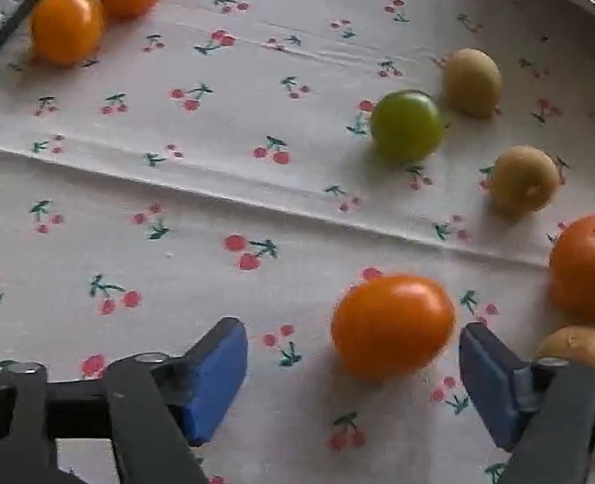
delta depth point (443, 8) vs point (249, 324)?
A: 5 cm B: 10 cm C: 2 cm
B
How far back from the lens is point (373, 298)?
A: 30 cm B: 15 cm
B
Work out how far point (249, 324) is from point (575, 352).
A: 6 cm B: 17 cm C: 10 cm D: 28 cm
C
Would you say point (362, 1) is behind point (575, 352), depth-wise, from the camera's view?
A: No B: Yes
B
